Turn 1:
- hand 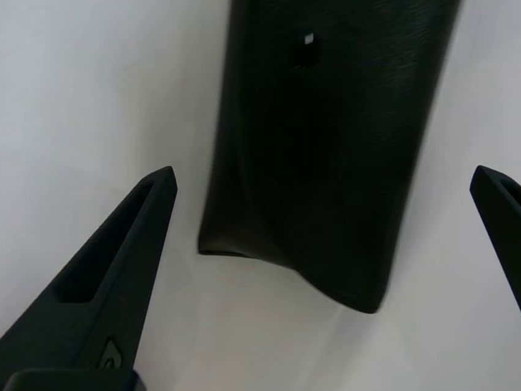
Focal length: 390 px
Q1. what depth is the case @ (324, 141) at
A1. 11.7 cm

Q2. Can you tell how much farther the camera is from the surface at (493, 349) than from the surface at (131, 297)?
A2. 12.6 cm

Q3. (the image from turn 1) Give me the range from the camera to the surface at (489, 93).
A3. 15.6 cm

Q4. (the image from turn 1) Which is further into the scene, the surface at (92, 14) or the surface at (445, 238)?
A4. the surface at (445, 238)

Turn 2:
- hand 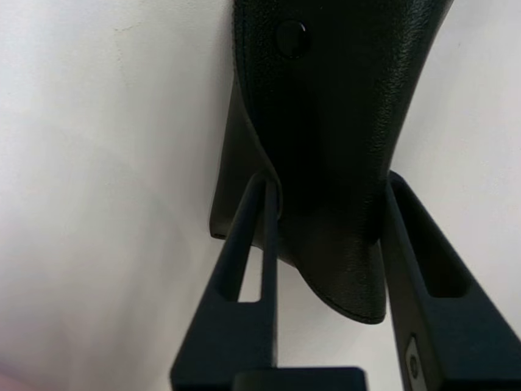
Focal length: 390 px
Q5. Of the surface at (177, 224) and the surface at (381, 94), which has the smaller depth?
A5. the surface at (381, 94)

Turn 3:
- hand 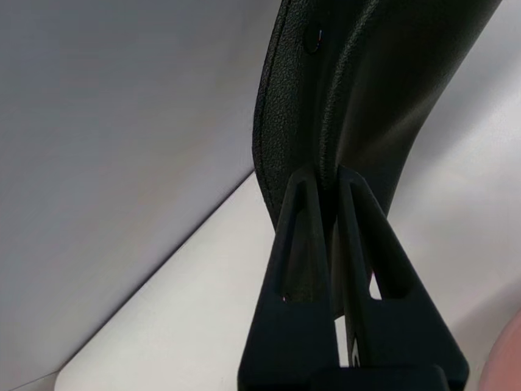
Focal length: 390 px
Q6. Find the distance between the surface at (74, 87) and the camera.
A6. 16.9 cm

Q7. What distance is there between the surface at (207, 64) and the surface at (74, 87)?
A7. 6.0 cm

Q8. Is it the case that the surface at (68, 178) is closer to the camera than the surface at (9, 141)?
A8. nope

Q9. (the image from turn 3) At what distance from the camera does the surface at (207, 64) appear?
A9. 19.5 cm

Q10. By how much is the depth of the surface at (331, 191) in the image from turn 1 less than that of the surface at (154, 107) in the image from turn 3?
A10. 7.7 cm

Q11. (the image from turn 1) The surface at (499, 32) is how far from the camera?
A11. 14.7 cm

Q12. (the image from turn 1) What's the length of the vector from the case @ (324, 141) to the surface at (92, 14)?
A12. 8.5 cm

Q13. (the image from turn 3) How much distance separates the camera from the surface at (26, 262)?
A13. 24.1 cm

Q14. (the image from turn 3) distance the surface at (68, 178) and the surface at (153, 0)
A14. 10.0 cm

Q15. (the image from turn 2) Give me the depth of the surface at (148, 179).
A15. 15.0 cm

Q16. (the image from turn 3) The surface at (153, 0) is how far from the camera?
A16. 15.6 cm

